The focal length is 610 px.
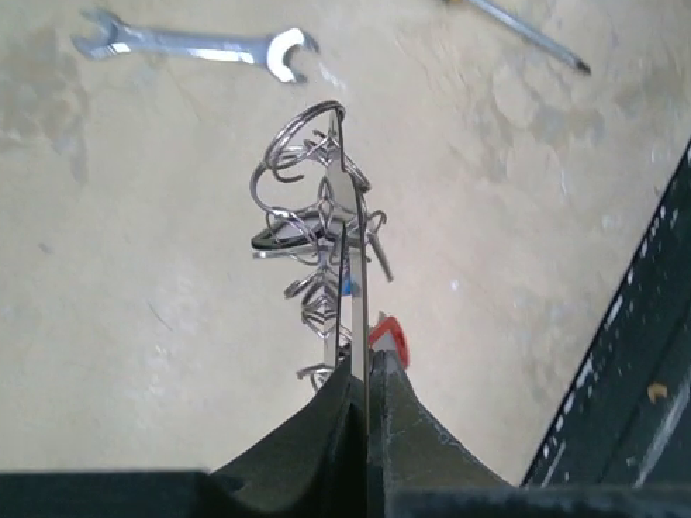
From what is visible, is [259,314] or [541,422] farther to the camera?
[259,314]

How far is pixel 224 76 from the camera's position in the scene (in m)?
0.426

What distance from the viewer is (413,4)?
0.402m

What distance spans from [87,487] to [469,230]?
0.376 meters

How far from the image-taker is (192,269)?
431 millimetres

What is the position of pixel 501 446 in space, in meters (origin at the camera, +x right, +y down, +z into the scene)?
(0.104, 0.125, 0.393)

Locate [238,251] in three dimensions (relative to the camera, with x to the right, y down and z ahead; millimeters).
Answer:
(-72, -5, 425)

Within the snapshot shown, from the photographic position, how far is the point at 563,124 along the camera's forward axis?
385 mm

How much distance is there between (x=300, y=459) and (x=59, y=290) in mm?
417

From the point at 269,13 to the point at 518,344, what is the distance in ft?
0.922

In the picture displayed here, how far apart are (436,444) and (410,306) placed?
0.320m

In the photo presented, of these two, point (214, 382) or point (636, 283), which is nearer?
point (636, 283)

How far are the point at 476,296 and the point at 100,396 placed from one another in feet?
0.895

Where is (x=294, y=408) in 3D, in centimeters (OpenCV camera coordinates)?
(-3.3, 10.2, 41.8)

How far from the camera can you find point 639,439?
1.221 feet

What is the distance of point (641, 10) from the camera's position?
0.375m

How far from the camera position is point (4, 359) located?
0.457 metres

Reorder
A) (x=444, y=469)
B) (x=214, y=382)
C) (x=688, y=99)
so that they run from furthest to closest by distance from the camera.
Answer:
(x=214, y=382)
(x=688, y=99)
(x=444, y=469)

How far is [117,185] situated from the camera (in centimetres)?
44.1

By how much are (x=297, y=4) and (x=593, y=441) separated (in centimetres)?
35.2

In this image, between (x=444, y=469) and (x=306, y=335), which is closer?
(x=444, y=469)

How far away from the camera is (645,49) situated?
0.375m

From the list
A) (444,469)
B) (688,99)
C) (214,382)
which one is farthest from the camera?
(214,382)
